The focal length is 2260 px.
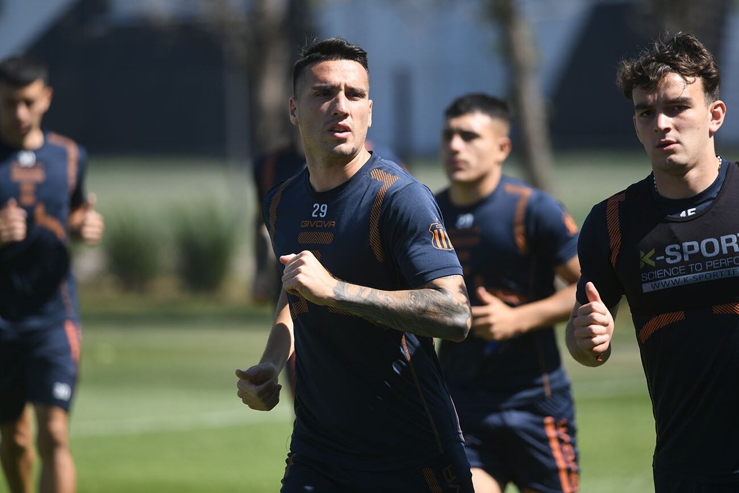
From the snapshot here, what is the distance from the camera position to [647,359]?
28.9ft

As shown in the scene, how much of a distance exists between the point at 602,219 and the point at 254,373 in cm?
153

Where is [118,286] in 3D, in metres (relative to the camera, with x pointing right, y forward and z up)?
(-5.06, 45.62, -0.81)

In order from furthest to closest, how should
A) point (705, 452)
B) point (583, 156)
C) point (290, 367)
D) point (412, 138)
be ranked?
point (583, 156) > point (412, 138) > point (290, 367) > point (705, 452)

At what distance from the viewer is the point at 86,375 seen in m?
29.3

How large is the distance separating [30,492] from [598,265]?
6865 mm

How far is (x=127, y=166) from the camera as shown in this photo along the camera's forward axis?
77937mm

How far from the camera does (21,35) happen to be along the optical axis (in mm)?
60531

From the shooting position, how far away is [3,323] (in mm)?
14961

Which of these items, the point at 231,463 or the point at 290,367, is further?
the point at 231,463

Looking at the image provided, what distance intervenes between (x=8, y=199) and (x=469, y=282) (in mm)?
3964

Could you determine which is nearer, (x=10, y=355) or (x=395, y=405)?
(x=395, y=405)

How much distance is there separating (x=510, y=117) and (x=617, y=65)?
176 inches

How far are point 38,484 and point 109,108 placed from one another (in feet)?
182

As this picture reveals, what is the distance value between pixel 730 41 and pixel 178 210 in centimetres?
2008

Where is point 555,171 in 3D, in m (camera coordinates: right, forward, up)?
(6.41, 78.12, 2.59)

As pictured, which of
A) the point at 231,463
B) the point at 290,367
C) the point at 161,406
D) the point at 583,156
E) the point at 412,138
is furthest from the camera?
the point at 583,156

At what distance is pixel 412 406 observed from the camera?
8.98 m

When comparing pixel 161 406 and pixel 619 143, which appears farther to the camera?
pixel 619 143

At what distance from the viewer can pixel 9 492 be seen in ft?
49.0

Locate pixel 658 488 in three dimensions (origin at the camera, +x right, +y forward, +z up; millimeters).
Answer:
(1116, 8734, -935)

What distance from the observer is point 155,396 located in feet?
85.7

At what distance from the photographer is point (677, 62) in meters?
8.62
